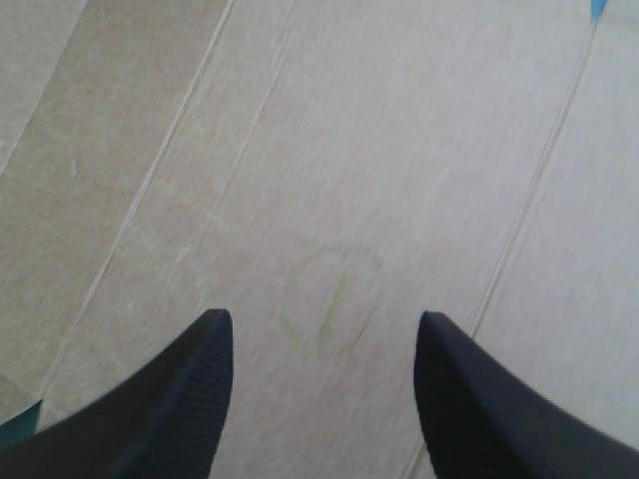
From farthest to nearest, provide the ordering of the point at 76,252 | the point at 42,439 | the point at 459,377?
the point at 76,252 → the point at 459,377 → the point at 42,439

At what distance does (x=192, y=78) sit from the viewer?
27.6cm

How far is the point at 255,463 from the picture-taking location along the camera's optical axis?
22.9 centimetres

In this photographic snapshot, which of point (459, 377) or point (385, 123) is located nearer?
point (459, 377)

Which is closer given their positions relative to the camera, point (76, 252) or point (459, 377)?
point (459, 377)

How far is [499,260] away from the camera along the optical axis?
22.6cm

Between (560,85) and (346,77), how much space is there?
103 millimetres

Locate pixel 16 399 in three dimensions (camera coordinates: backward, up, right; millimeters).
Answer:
(-261, -96, -159)

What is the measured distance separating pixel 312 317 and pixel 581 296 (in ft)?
0.394

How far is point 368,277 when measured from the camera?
0.235 metres

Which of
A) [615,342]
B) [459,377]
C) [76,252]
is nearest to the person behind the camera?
[459,377]

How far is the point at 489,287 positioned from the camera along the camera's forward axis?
0.225 meters

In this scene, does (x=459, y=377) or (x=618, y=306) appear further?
(x=618, y=306)

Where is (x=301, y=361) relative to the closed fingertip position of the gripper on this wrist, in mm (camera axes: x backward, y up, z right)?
(-111, -37, -10)

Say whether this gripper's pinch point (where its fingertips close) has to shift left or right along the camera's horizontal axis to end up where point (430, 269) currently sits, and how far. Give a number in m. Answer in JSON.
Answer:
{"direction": "right", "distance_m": 0.051}

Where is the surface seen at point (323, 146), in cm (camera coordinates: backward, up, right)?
(-25.3, 3.6, 0.3)

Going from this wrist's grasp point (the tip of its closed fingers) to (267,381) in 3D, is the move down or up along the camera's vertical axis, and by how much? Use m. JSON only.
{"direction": "down", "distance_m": 0.046}

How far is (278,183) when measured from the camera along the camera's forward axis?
0.254 metres

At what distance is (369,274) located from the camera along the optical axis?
0.773 feet

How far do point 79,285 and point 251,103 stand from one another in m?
0.134

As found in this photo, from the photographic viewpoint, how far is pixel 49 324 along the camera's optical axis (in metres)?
0.264

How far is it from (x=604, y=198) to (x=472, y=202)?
0.056 meters

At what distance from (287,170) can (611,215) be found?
0.152m

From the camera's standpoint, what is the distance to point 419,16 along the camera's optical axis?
0.256 metres

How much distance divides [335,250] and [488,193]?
77 millimetres

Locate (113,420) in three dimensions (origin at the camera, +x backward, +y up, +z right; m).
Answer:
(-0.073, -0.030, -0.030)

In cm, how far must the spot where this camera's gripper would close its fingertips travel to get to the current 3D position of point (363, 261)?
11.7
